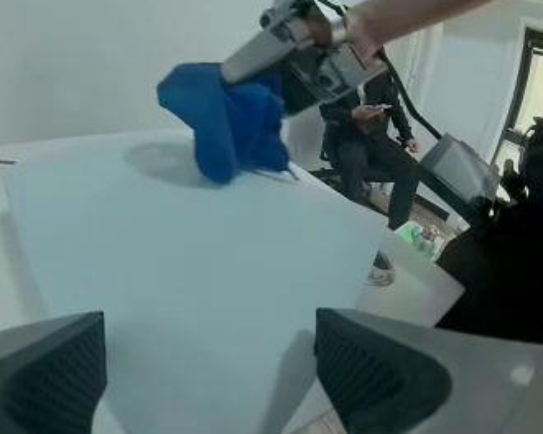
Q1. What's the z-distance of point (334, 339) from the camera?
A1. 8.5 cm

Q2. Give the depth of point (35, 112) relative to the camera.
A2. 67.8 cm

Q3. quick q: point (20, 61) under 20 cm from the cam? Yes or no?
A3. No

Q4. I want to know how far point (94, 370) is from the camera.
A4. 6.2 cm

